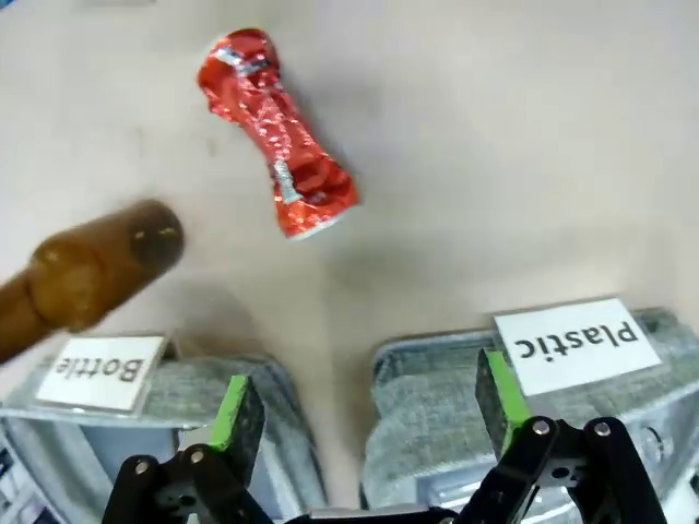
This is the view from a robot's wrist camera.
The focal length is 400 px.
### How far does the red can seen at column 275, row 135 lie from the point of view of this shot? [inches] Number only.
8.0

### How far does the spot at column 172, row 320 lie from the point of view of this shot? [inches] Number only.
11.2

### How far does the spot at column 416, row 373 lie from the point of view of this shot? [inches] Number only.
10.1

